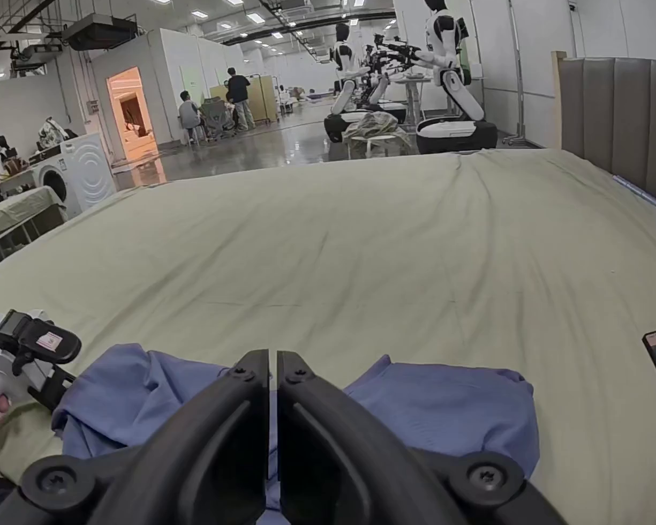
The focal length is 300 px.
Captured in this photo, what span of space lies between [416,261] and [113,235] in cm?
75.2

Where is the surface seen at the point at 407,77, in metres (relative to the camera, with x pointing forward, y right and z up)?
(3.342, 1.103, 2.279)

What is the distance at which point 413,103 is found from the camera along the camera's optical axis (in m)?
4.02

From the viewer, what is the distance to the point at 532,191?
63.5 cm

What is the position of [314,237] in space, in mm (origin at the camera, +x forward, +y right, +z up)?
(558, -25, 46)

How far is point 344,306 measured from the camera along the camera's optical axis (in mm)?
388

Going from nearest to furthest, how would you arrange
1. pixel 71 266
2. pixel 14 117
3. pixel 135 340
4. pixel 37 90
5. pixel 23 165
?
pixel 135 340 < pixel 71 266 < pixel 23 165 < pixel 14 117 < pixel 37 90

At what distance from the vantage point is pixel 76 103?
4.92 meters

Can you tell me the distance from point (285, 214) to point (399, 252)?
29.4cm

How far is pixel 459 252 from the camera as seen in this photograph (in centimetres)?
46.4

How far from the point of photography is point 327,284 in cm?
43.1

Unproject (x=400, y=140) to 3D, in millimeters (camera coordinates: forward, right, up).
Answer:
(1504, 399, 625)

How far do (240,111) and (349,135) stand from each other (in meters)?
6.03

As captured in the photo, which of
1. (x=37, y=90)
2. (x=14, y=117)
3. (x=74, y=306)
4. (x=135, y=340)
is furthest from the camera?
(x=37, y=90)

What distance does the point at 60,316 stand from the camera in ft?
1.24

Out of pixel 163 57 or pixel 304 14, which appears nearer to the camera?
pixel 163 57

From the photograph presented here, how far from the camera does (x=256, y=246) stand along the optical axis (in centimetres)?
54.8

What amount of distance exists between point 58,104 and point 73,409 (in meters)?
8.75

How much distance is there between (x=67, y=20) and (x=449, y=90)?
27.316 ft

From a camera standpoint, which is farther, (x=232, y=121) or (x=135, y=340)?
(x=232, y=121)

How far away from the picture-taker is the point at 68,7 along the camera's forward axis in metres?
3.50

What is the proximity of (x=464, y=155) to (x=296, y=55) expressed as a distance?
7718 millimetres
